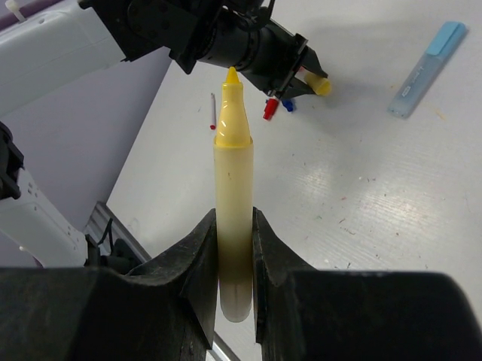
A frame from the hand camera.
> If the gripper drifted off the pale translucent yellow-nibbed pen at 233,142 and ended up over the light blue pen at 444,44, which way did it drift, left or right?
Right.
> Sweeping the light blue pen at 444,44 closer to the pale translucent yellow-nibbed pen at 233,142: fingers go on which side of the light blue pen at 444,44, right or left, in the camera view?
Right.
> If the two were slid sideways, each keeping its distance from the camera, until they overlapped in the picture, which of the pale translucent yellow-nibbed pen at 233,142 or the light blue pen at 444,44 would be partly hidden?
The light blue pen.
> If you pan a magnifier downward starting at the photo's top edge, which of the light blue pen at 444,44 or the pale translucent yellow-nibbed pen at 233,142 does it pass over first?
The light blue pen.
